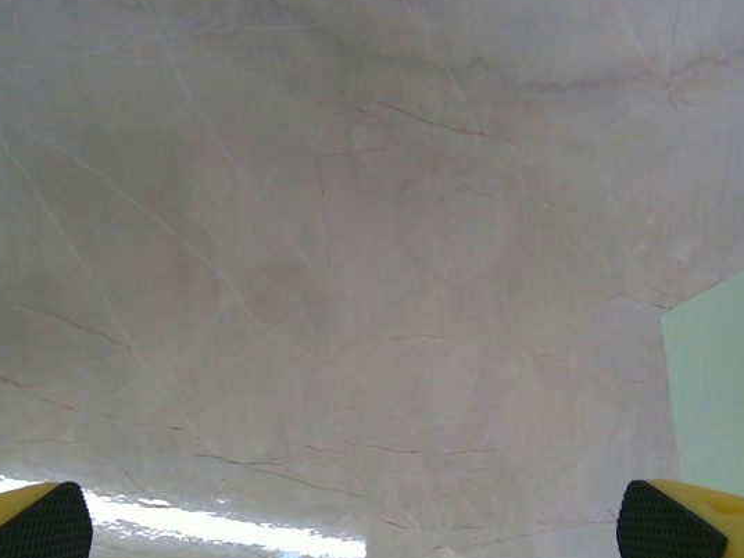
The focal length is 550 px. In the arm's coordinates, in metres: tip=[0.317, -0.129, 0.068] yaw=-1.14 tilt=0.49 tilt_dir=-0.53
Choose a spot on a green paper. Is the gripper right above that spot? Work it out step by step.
Green paper: pixel (730, 339)
Spot straight below the gripper: (268, 407)
Gap right in the picture: about 0.177 m
Gap up in the picture: about 0.000 m
Picture right, in the arm's axes = (cos(yaw), sin(yaw)) = (cos(-1.14), sin(-1.14)) = (0.418, -0.909)
Picture up, in the arm's axes = (-sin(yaw), cos(yaw)) = (0.909, 0.418)
Move = gap right * picture right + gap up * picture up = 0.177 * (0.418, -0.909) + 0.000 * (0.909, 0.418) = (0.074, -0.161) m
Target = tip + move = (0.317, -0.129) + (0.074, -0.161) = (0.391, -0.290) m
Length of the move = sqrt(0.074^2 + (-0.161)^2) = 0.177 m
Lined up (within 0.02 m)? 0.177 >= 0.02, so no
